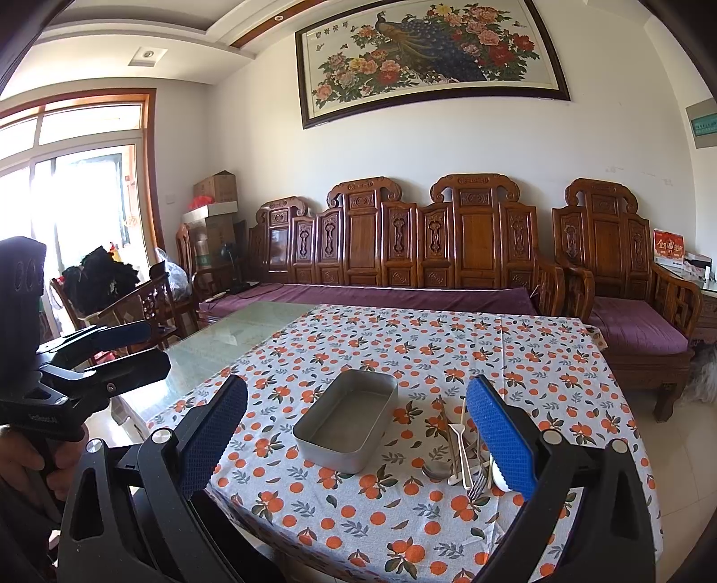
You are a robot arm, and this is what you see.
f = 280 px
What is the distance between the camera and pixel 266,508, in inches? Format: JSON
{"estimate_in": 11.9}

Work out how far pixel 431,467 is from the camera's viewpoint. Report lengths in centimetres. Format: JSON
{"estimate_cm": 35.6}

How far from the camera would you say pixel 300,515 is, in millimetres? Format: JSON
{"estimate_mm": 293}

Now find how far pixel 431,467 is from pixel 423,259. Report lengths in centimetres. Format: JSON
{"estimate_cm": 132.9}

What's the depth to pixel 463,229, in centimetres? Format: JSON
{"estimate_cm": 143.3}

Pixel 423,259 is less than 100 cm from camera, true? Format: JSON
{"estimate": false}

